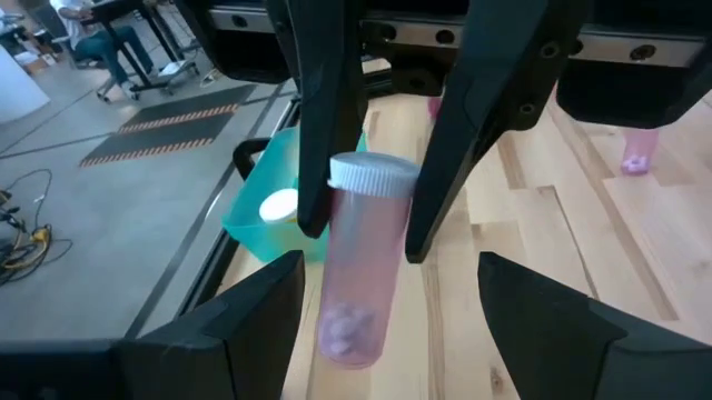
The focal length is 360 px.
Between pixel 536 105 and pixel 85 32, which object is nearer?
pixel 536 105

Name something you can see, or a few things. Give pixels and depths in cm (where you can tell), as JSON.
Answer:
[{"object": "clear pink medicine bottle", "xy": [358, 267]}, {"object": "teal bin", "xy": [258, 232], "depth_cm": 35.6}]

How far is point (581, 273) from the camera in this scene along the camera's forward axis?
0.29 metres

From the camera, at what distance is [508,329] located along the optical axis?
0.286 ft

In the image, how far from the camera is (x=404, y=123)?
1.768 ft

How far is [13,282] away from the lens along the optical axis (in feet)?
6.70

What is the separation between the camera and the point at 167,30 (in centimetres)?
386.2

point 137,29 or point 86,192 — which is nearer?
point 86,192

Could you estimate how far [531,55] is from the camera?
0.10m

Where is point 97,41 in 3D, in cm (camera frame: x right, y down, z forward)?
(-262.6, -162.2, 357.1)

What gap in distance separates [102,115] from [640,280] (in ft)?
15.93

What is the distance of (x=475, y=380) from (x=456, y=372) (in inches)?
0.54

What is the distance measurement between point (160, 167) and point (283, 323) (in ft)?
9.68

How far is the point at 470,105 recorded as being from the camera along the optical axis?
0.09 m

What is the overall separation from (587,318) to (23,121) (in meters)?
6.07

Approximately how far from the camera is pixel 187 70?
4079 mm

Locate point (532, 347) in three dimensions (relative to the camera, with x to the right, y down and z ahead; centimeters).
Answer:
(3.8, 3.1, 7.8)

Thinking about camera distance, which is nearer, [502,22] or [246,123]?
[502,22]
